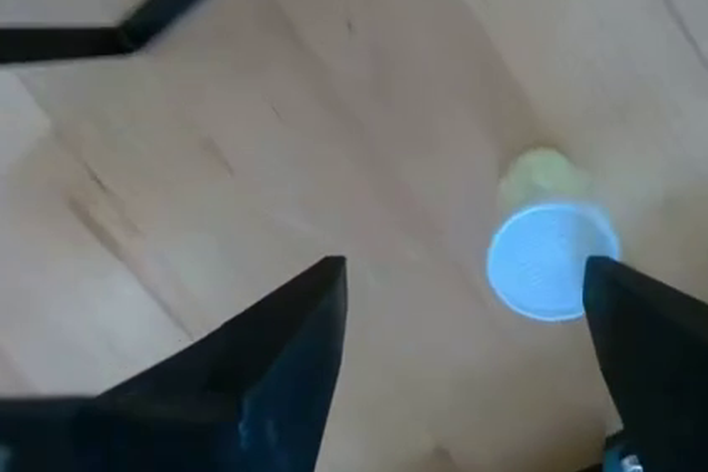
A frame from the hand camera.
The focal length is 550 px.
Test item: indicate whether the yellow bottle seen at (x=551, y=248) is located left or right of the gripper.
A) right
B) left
A) right

